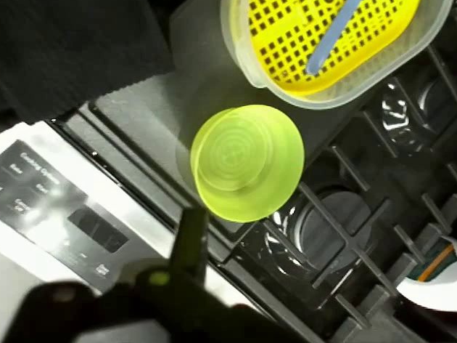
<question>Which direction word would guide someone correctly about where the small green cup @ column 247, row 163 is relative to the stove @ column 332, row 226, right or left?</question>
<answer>left</answer>
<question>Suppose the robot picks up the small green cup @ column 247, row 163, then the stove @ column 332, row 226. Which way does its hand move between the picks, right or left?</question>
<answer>right</answer>
